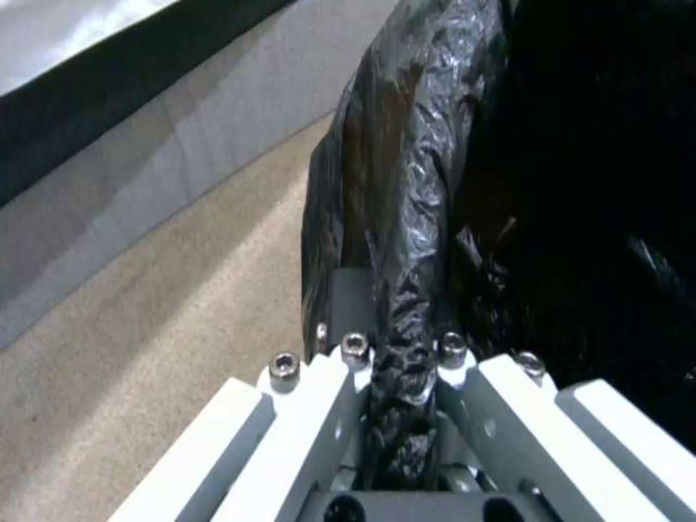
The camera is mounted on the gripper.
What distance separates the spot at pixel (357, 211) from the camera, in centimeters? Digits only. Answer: 11.9
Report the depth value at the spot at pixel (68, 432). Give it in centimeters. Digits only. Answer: 40.1
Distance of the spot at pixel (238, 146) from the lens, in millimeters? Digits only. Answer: 565
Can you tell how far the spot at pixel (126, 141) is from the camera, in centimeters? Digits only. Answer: 43.5
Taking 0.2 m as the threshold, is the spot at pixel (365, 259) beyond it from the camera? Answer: no
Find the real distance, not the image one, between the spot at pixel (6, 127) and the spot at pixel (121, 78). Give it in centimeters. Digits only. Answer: 9.5
